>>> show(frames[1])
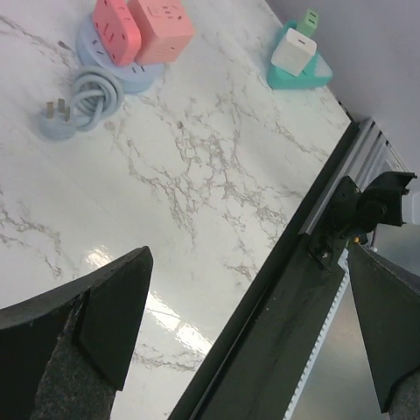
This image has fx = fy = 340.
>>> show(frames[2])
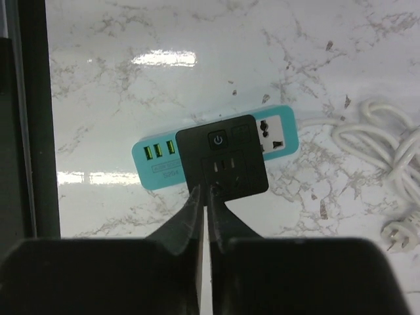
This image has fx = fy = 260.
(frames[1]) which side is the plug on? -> left
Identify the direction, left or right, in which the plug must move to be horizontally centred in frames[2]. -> left
